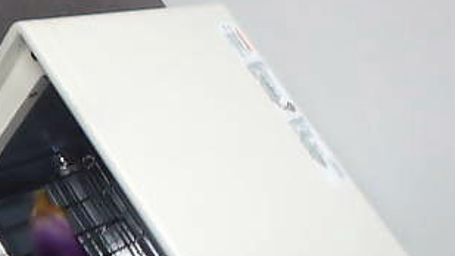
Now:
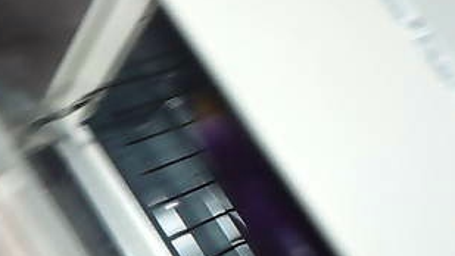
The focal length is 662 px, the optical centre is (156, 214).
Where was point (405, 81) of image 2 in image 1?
[280, 160]
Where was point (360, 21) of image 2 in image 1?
[239, 103]
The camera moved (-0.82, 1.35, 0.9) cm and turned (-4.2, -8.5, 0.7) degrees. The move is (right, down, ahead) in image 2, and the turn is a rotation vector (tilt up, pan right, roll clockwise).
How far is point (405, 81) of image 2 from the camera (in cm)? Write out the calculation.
In image 1: (280, 160)
Lens distortion: small
Without the rotation = (280, 160) rotated by (4.2, 8.5, -0.7) degrees = (386, 105)
Parallax in y = 105 - 81 = 24 px
Pixels from centre = 105 - 214 = -109 px
Depth = (focal length × move down - pixels from centre × move ahead) / parallax = (662 × 1.35 - (-109) × 0.9) / 24 = (893.7 - (-98.1)) / 24 = 991.8 / 24 = 41.3 cm
